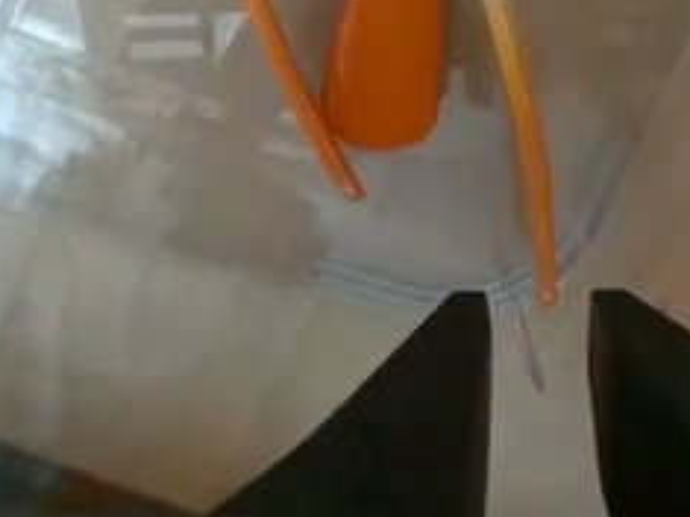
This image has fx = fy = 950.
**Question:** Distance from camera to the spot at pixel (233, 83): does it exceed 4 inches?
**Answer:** yes

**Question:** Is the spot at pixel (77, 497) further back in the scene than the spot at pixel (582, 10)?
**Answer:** yes

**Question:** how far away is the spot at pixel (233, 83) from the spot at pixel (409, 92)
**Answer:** 1.1 inches

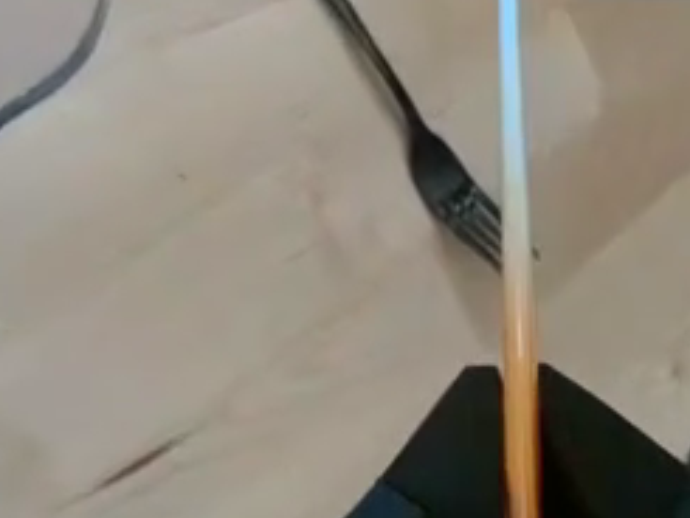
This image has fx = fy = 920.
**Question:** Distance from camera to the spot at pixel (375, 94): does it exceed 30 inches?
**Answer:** no

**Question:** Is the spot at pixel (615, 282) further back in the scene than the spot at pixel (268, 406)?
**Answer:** yes

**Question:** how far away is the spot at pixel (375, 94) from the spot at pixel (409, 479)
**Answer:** 10.1 inches

